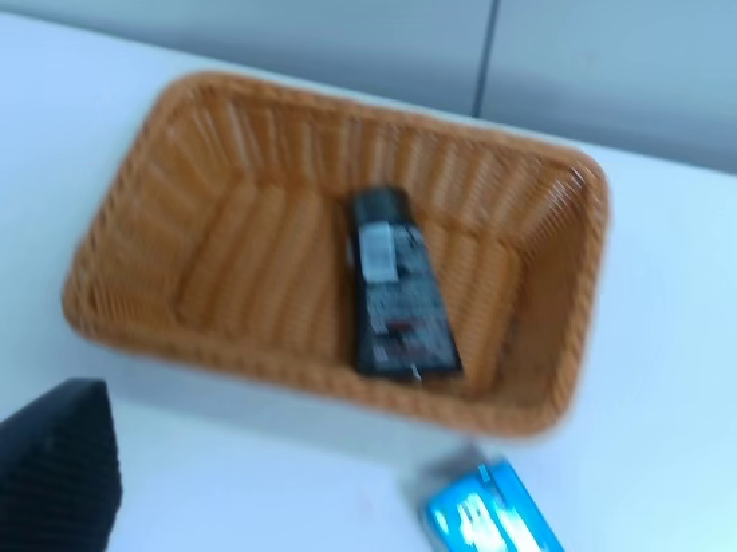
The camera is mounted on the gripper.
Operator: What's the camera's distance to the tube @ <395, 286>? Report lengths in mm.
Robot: 503 mm.
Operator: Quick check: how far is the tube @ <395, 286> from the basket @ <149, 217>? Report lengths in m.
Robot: 0.163 m.
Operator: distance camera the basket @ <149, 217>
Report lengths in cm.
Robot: 51.4 cm.
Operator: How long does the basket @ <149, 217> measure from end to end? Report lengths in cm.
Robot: 29.7 cm.
